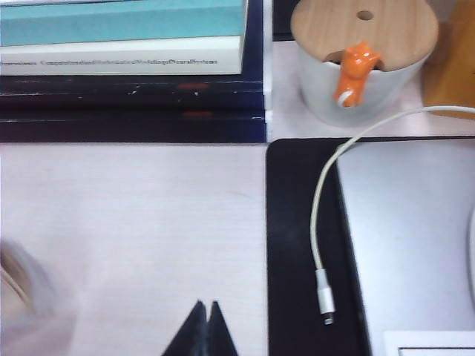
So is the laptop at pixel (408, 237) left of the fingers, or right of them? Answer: Easy: right.
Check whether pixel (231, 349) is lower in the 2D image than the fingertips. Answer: Yes.
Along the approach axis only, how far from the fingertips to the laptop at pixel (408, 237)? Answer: Around 10.5 cm to go.
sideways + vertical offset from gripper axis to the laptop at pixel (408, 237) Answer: You'd move 11.4 cm to the right and 6.5 cm down.
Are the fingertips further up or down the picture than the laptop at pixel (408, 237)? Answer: In the picture, the fingertips appear further down.
